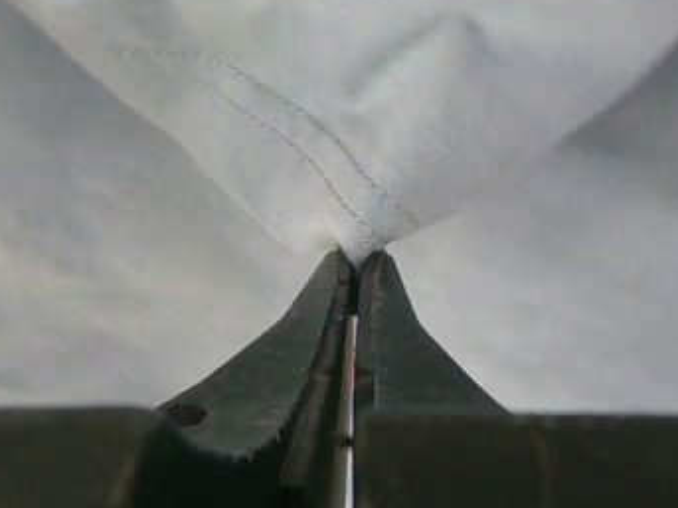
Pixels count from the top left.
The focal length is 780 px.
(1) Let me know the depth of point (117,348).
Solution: Approximately 28.2 centimeters.
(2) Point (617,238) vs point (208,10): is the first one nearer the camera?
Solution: No
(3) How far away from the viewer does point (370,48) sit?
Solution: Roughly 14.6 centimeters from the viewpoint.
